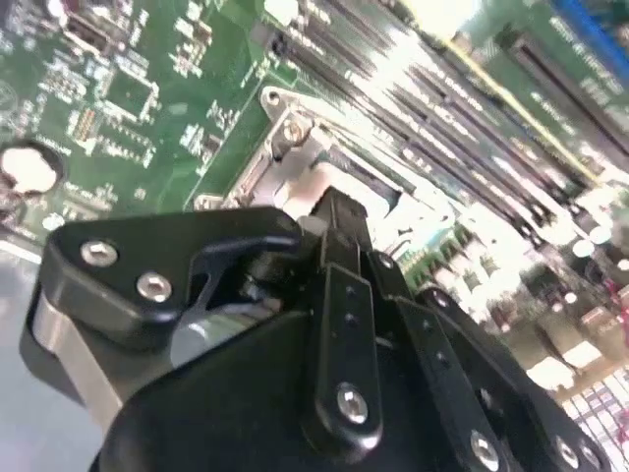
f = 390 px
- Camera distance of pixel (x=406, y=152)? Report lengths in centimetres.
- approximately 16.4 centimetres
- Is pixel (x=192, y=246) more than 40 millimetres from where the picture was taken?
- yes
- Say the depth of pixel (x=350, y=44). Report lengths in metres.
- approximately 0.139 metres
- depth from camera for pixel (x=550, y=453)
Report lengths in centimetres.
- approximately 7.7 centimetres
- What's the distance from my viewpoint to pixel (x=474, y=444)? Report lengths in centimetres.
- approximately 6.6 centimetres
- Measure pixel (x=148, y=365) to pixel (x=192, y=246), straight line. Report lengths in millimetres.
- approximately 27 millimetres
